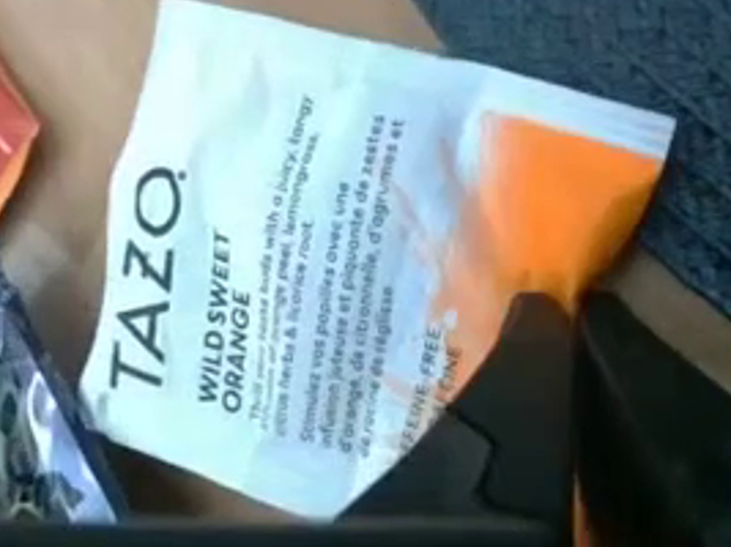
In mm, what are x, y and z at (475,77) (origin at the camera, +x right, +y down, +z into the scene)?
(14, -24, 110)

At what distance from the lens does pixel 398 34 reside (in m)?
0.119

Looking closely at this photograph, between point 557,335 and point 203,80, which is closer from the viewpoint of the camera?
point 557,335

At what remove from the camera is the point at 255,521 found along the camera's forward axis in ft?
0.464

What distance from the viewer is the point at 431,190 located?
11.4 cm

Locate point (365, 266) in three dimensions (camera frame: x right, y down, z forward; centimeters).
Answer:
(0.0, -0.1, 12.0)

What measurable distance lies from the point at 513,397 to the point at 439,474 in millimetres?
14

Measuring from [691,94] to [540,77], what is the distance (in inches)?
0.75

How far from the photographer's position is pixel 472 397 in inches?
3.00

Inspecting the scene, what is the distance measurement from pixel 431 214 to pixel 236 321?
3.5 cm

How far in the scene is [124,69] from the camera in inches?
5.84

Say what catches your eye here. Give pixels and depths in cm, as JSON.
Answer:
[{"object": "white TAZO sachet", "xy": [321, 291], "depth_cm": 12.4}]

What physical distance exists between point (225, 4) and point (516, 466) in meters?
0.094

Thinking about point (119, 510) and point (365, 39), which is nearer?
point (365, 39)

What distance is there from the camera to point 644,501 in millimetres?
73

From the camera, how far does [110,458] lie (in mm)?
154

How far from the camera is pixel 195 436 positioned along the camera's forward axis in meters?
0.138

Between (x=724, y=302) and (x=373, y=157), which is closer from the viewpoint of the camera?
(x=724, y=302)
